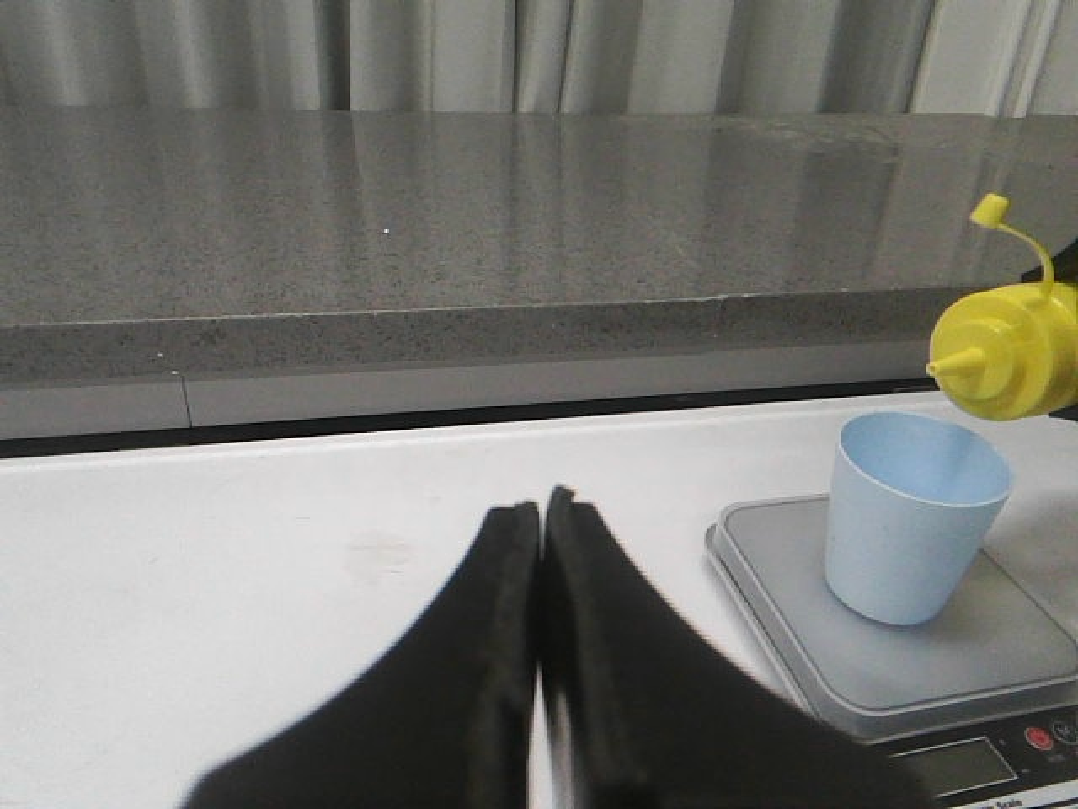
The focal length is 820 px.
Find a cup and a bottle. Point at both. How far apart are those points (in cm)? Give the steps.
Cup: pixel (893, 513), depth ≈ 36.3 cm
Bottle: pixel (1004, 344), depth ≈ 36.4 cm
Difference in the image plane ≈ 8.8 cm
Depth difference = 36.4 − 36.3 = 0.1 cm
Straight-line distance = √(difference in the image plane² + depth difference²) = √(8.8² + 0.1²) = 8.8 cm
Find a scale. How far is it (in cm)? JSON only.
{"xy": [967, 695], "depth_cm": 36.5}
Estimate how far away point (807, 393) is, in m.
0.67
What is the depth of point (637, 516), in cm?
52.2
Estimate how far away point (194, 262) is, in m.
0.60
